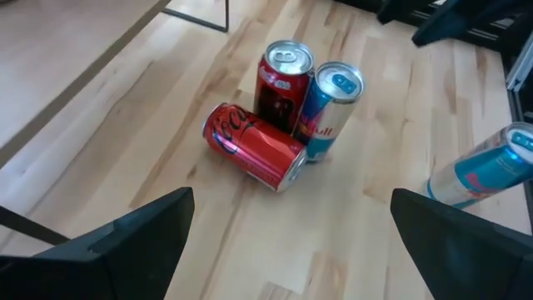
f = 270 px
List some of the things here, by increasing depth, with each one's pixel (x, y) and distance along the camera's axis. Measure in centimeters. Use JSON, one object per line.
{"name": "blue energy drink can", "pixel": [505, 161], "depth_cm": 25.8}
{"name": "blue energy drink can", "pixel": [334, 91], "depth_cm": 26.1}
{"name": "red soda can", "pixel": [286, 67], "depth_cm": 28.1}
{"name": "red soda can", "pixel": [268, 154], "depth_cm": 30.0}

